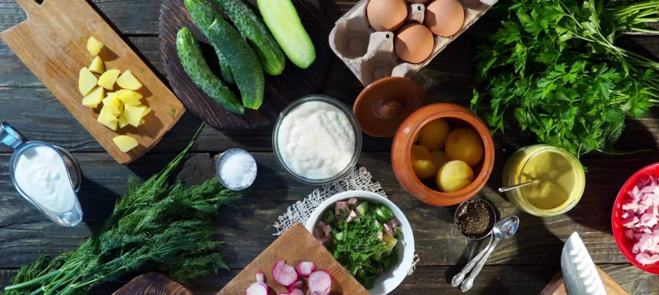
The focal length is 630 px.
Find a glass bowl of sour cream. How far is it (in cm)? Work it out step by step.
Position in the image: (317, 139)
Edge pixels: (284, 109), (349, 170)
Size in pixels = sqrt((349 - 284)**2 + (170 - 109)**2) = 89 px
Physical size ~ 10.7 cm
Depth = focal length * physical size / size in pixels = 630 * 10.7 / 89 = 75.7 cm
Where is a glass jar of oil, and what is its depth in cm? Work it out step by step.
Position in the image: (545, 179)
Edge pixels: (503, 171), (584, 188)
Size in pixels = sqrt((584 - 503)**2 + (188 - 171)**2) = 83 px
Physical size ~ 10.0 cm
Depth = focal length * physical size / size in pixels = 630 * 10.0 / 83 = 75.9 cm
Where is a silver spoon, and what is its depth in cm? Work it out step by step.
Position in the image: (499, 235)
Edge pixels: (462, 291), (514, 216)
Size in pixels = sqrt((514 - 462)**2 + (291 - 216)**2) = 91 px
Physical size ~ 11.4 cm
Depth = focal length * physical size / size in pixels = 630 * 11.4 / 91 = 78.9 cm
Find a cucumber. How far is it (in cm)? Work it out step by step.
Position in the image: (240, 62)
Edge pixels: (217, 18), (260, 106)
Size in pixels = sqrt((260 - 217)**2 + (106 - 18)**2) = 98 px
Physical size ~ 11.4 cm
Depth = focal length * physical size / size in pixels = 630 * 11.4 / 98 = 73.3 cm
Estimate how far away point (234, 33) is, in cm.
74.8
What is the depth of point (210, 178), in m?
0.799
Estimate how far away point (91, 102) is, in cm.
77.1
